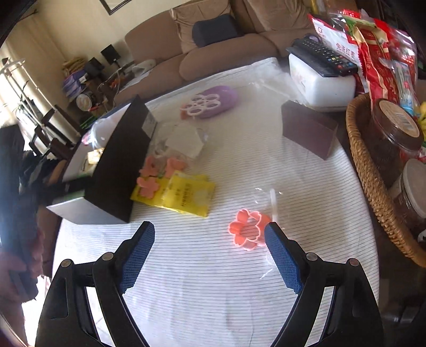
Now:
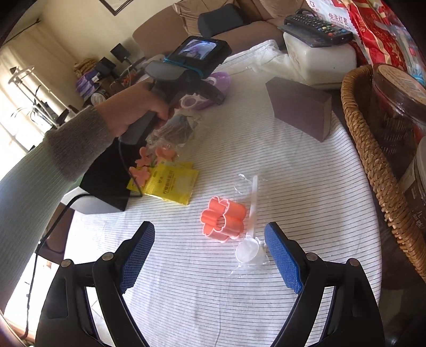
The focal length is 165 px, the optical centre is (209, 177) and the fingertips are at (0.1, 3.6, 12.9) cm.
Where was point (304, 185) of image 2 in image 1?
[313, 197]
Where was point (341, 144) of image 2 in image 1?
[341, 162]
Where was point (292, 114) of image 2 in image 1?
[301, 135]
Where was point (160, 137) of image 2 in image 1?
[170, 147]
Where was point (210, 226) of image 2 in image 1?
[240, 236]
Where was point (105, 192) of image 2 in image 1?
[103, 201]
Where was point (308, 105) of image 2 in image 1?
[318, 129]
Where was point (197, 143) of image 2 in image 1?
[208, 156]
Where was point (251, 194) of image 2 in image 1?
[271, 205]
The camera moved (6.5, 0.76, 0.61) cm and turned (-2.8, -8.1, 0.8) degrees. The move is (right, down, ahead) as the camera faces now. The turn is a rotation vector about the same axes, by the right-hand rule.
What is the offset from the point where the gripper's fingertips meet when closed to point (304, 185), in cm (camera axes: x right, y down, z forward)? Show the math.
Same point in image 1: (313, 197)
Lens distortion: too large to triangulate
Depth by eye ≈ 17.4 cm
Right of the camera ≈ 11.5 cm
Down from the camera ≈ 1.0 cm
Offset = (right, down, depth) - fingertips = (11.5, 1.0, 17.4) - (0.1, 3.6, 12.9) = (11.4, -2.6, 4.5) cm
Is that point where the fingertips would close? no
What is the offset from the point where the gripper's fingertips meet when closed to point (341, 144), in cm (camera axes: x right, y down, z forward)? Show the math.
Same point in image 1: (341, 162)
Lens distortion: too large to triangulate
Depth by eye ≈ 16.2 cm
Right of the camera ≈ 17.6 cm
Down from the camera ≈ -4.3 cm
Offset = (right, down, depth) - fingertips = (17.6, -4.3, 16.2) - (0.1, 3.6, 12.9) = (17.5, -7.9, 3.3) cm
Is that point where the fingertips would close? no
